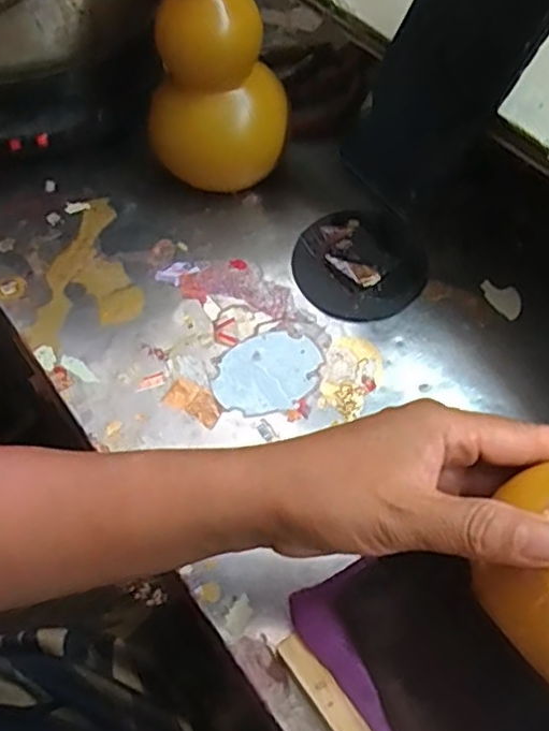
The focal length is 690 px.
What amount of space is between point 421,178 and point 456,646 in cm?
25.2

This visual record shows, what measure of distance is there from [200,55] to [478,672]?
38.8 centimetres

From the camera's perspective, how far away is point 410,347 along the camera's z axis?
0.445m

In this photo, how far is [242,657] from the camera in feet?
1.133

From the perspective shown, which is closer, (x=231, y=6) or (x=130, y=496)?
(x=130, y=496)

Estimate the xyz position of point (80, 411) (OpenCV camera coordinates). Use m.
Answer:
(-0.119, 0.028, 0.422)

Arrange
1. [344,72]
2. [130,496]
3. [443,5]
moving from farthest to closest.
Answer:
[344,72] > [443,5] > [130,496]

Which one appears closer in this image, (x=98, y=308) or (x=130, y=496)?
(x=130, y=496)

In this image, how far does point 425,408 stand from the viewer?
0.283 meters

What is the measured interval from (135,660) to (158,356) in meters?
0.193

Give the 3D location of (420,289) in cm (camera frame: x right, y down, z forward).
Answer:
(9.9, -5.1, 46.4)

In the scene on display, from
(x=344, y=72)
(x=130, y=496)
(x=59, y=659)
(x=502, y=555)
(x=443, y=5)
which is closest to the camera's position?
(x=502, y=555)

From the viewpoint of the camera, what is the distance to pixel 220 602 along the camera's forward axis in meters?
0.360

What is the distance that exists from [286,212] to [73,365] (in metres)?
0.186

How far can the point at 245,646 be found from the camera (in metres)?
0.348

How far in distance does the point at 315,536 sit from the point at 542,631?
87 mm

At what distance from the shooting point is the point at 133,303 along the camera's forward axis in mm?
462

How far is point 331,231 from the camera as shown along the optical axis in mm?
483

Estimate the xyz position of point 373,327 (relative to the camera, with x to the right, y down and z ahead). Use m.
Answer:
(0.065, -0.025, 0.451)

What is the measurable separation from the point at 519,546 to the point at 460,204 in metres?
0.291

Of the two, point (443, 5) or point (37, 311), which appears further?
point (37, 311)

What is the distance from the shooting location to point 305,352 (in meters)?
0.443

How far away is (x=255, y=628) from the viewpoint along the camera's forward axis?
0.355m
